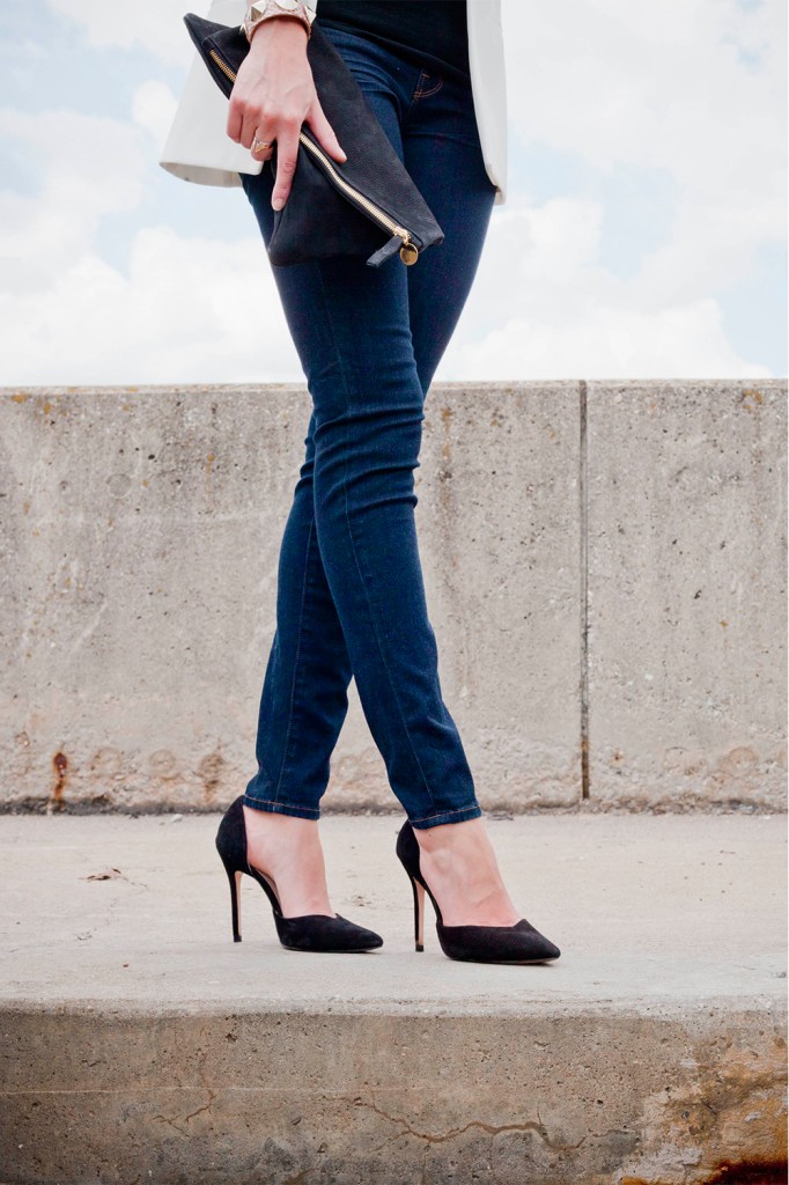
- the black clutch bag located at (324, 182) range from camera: 1.90 m
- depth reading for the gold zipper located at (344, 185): 1.88 m
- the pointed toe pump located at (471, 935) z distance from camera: 1.94 m
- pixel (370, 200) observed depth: 1.87 m
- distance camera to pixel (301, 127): 1.92 m
